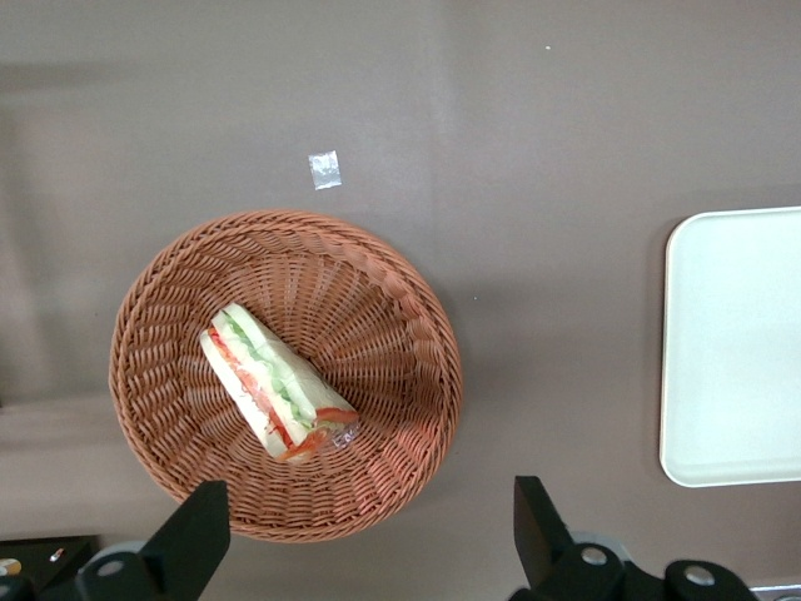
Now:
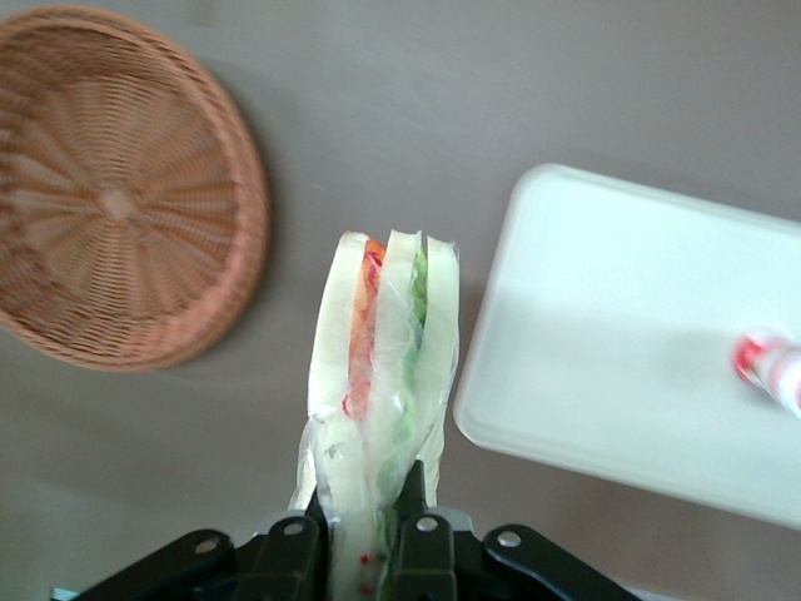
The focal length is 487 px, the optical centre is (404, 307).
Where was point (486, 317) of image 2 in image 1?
[666, 368]
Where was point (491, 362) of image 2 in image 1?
[680, 407]
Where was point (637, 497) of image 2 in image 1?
out of view
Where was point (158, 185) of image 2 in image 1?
[324, 345]
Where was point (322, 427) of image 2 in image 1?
moved
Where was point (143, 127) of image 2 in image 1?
[298, 296]
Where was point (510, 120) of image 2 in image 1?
[641, 185]
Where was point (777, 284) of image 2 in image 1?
out of view
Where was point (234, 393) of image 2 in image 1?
[439, 514]
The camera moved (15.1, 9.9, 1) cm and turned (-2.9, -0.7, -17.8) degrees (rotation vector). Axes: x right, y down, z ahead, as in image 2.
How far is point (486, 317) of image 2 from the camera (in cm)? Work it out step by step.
In image 1: (666, 368)
Lens distortion: small
With the camera's turn undone = (666, 368) rotated by (2.9, 0.7, 17.8) degrees = (644, 421)
Disparity in x = 644 - 486 = 158 px
Pixels from centre = 644 - 404 = 240 px
Depth = (focal length × move right - pixels from centre × move ahead) / disparity = (487 × 15.1 - 240 × 1) / 158 = (7353.7 - 240) / 158 = 7113.7 / 158 = 45.0 cm
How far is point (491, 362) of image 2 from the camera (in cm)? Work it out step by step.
In image 1: (680, 407)
Lens distortion: small
With the camera's turn undone = (680, 407) rotated by (2.9, 0.7, 17.8) degrees = (644, 462)
Disparity in x = 644 - 491 = 153 px
Pixels from centre = 644 - 404 = 240 px
Depth = (focal length × move right - pixels from centre × move ahead) / disparity = (487 × 15.1 - 240 × 1) / 153 = (7353.7 - 240) / 153 = 7113.7 / 153 = 46.5 cm
